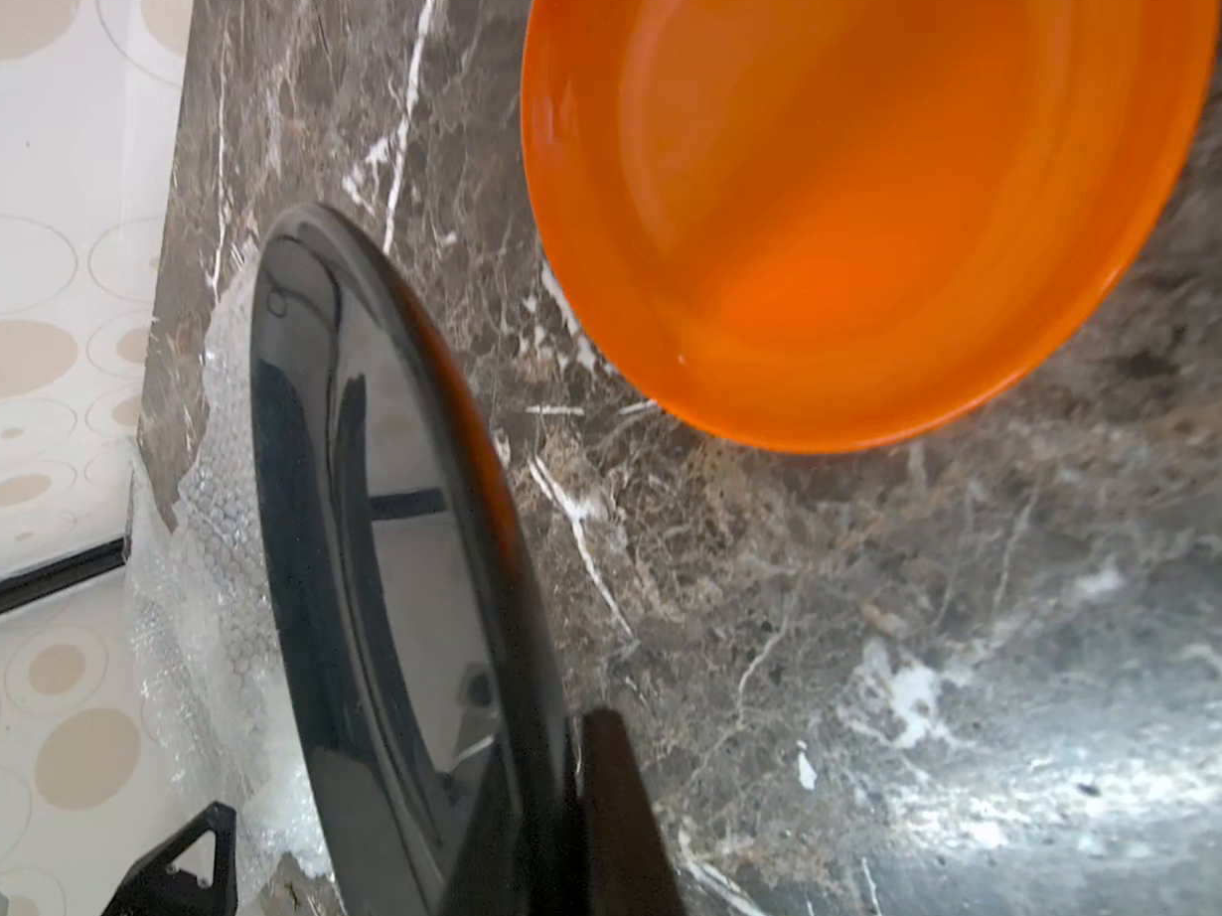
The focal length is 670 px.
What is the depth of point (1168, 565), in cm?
13.3
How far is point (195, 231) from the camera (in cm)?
45.5
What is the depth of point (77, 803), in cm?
78.9
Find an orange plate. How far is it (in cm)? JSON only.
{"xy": [876, 8], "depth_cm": 13.8}
